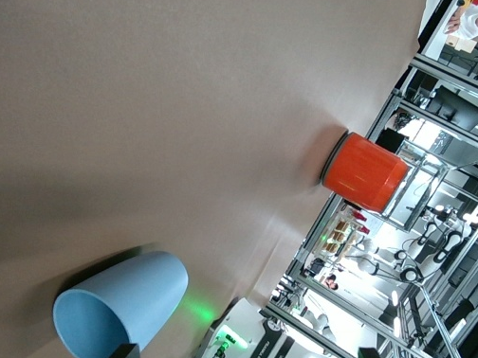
the small light-blue cup located at column 122, row 305 depth from viewpoint = 282mm
the small light-blue cup located at column 122, row 305_width = 71mm
